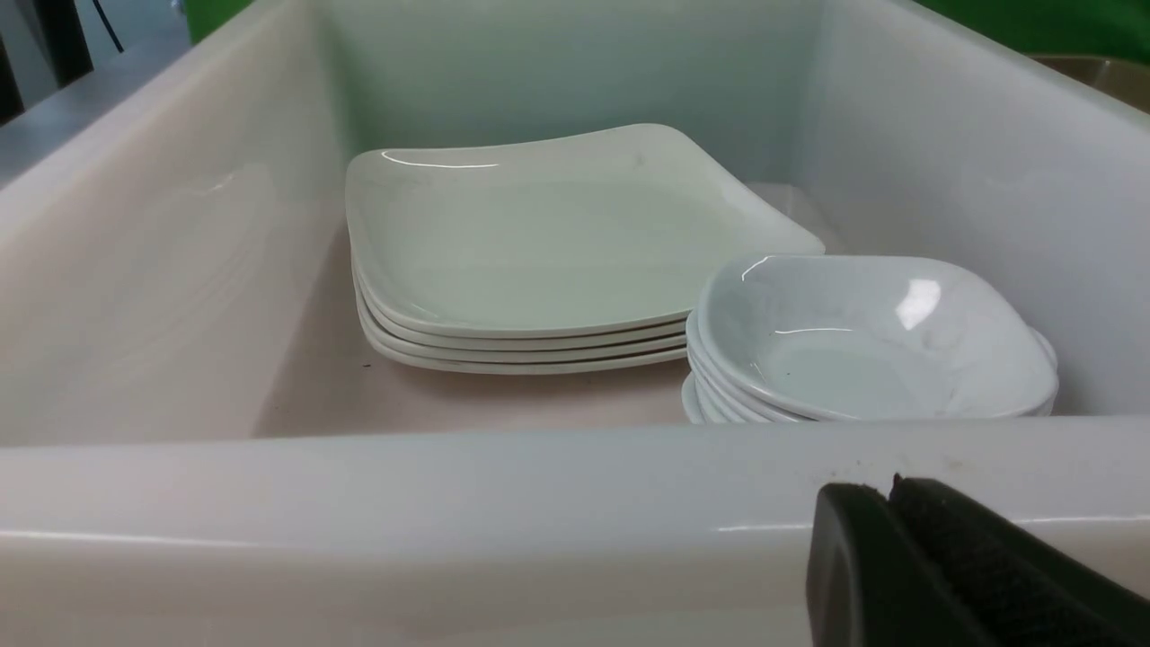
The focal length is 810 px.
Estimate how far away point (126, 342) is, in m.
0.285
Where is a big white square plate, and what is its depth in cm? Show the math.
Position in the image: (557, 236)
Edge pixels: (356, 254), (781, 213)
Span in pixels = √((781 - 356)² + (254 - 213)²) = 427 px
Real span ≈ 23.4 cm
Depth = focal length · real span / span in pixels = 810 · 23.4 / 427 = 44.4 cm
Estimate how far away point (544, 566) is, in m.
0.122
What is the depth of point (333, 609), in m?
0.127
